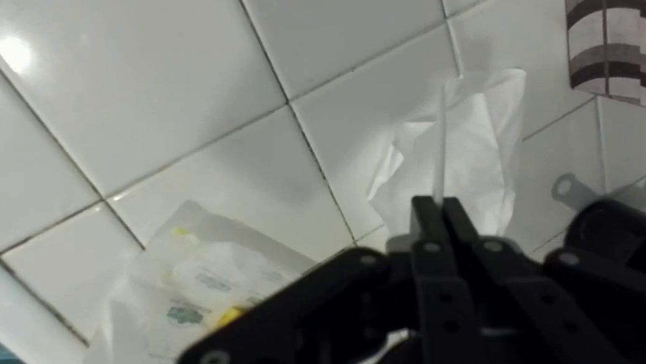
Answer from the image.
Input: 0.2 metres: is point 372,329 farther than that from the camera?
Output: Nope.
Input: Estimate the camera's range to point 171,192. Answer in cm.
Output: 25.9 centimetres.
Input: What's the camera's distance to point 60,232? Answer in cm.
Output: 24.8 centimetres.
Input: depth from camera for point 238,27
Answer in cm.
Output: 23.8 centimetres.
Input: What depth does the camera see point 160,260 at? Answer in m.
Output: 0.272 metres.
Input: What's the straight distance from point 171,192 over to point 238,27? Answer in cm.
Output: 9.7 centimetres.
